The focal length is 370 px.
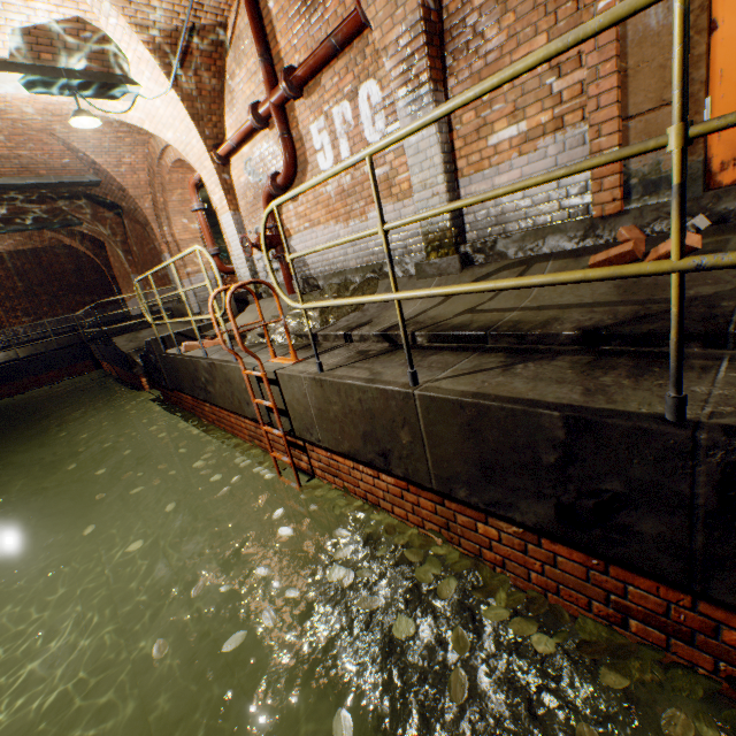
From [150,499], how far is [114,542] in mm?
1445

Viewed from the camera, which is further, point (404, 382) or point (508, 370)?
point (404, 382)

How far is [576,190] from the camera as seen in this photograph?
320 cm

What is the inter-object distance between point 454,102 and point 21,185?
1200 centimetres

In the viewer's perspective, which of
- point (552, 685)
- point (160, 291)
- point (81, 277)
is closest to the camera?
point (552, 685)

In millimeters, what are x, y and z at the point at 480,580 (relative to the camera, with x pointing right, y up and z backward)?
(747, -1413, -2451)

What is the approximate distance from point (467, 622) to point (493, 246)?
133 inches

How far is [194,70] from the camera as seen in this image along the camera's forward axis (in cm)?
597

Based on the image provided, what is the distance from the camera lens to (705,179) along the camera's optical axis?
8.46ft

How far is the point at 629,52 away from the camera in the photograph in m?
2.61

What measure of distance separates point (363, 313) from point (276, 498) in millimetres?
2750

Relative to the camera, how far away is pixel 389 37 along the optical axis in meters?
3.65

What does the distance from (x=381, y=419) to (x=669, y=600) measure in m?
1.65

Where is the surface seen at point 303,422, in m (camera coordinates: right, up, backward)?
(-0.60, -0.50, -3.40)

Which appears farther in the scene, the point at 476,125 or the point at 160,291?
the point at 160,291

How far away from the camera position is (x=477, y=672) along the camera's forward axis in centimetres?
288

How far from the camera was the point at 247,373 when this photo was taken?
3611 mm

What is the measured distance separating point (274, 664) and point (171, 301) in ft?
37.5

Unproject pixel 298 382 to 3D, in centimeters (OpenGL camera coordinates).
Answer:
(-60, -12, -318)

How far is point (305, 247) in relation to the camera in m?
6.28

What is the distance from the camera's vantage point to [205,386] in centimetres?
531

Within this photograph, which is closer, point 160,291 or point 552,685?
point 552,685

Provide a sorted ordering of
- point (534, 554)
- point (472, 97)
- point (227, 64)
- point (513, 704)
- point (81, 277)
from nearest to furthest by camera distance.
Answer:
1. point (472, 97)
2. point (534, 554)
3. point (513, 704)
4. point (227, 64)
5. point (81, 277)
